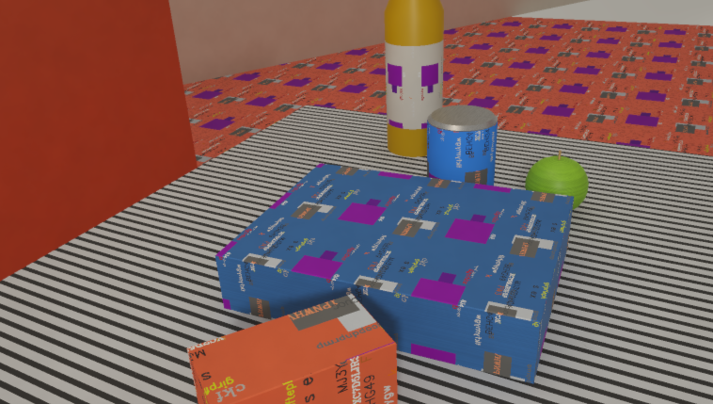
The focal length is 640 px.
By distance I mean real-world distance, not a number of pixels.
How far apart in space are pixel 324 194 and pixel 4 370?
1.051 feet

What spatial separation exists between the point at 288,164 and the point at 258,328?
1.496 feet

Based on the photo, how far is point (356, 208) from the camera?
612mm

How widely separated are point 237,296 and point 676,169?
0.564 m

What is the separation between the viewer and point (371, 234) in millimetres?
568

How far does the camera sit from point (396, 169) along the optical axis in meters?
0.831

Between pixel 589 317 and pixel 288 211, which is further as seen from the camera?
pixel 288 211

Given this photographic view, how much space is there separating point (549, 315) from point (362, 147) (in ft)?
1.432

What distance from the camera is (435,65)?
0.817 metres

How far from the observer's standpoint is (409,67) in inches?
31.83

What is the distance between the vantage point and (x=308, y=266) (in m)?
0.524

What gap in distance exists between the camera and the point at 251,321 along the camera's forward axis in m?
0.555

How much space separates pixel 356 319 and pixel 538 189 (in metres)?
0.329

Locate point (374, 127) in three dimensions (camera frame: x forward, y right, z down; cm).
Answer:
(97.3, 2.8, -11.4)

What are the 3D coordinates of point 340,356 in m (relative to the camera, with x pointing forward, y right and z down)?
(0.399, -0.010, 0.097)

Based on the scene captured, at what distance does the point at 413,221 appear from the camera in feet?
1.917

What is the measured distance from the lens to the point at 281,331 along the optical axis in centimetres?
42.3

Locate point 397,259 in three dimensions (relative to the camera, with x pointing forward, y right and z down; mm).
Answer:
(528, 34, 48)

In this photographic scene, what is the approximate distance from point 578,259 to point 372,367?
0.301 m
